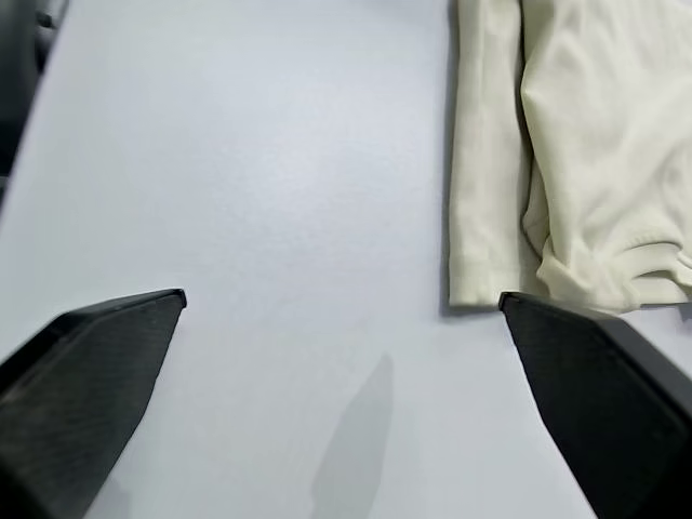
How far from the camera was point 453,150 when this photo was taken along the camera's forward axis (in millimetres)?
173

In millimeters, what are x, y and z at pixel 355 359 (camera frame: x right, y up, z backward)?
(4, -36, -144)

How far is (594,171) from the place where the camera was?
18.1 cm

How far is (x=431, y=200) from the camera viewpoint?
16.8cm

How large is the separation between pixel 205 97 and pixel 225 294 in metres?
0.083

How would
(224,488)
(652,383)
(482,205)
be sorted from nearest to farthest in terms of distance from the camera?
(652,383), (224,488), (482,205)

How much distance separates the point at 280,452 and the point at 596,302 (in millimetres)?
167

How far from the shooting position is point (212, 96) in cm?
13.8

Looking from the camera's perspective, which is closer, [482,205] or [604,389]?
[604,389]

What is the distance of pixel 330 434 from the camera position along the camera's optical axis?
0.446ft

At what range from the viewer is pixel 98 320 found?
65mm

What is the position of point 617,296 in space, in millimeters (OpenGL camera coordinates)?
(144, -10, -174)

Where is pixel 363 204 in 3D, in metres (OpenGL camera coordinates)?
(0.009, 0.035, -0.156)

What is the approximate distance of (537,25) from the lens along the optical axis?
18.5cm

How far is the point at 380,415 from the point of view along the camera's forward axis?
144mm

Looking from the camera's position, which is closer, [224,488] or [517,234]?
[224,488]

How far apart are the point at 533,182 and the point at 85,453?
8.30 inches

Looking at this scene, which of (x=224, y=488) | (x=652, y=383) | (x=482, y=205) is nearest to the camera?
(x=652, y=383)

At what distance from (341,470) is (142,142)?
152mm

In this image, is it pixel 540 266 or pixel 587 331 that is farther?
pixel 540 266

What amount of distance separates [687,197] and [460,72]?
0.180m

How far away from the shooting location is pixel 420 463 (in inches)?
5.81

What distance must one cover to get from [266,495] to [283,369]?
0.046 meters
